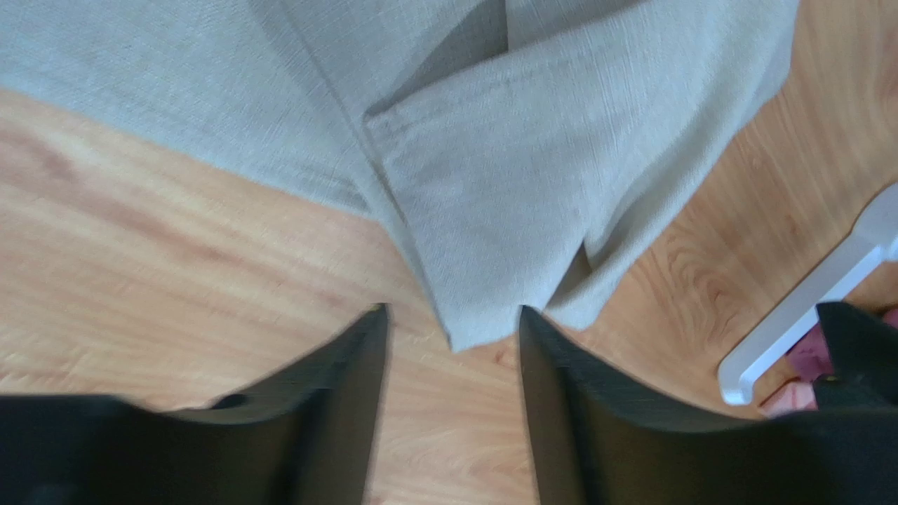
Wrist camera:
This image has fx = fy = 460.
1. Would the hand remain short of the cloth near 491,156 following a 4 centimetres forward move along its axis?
Yes
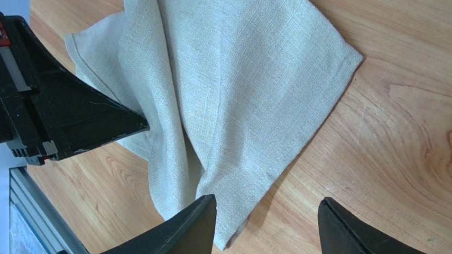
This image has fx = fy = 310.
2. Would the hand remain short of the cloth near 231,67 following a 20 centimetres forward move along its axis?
No
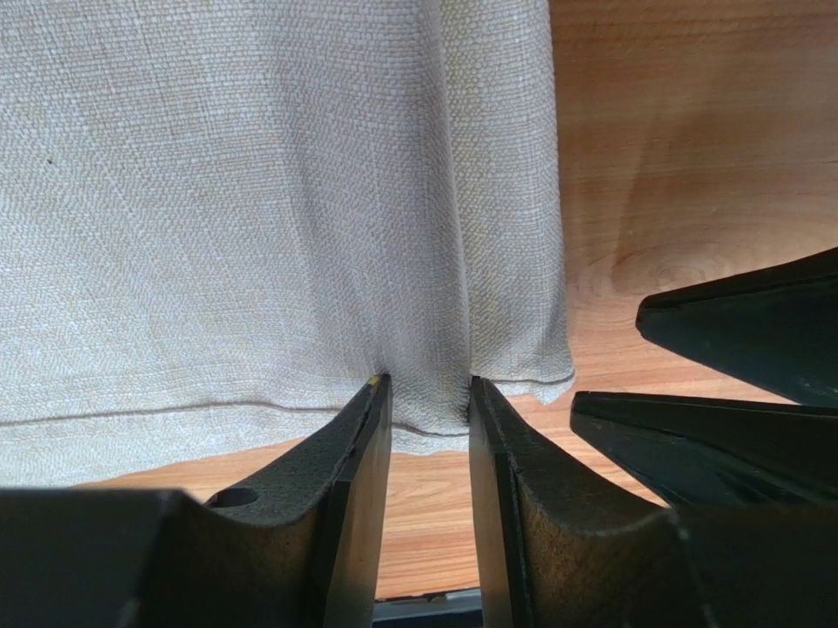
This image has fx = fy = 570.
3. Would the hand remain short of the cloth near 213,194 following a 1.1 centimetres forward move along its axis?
Yes
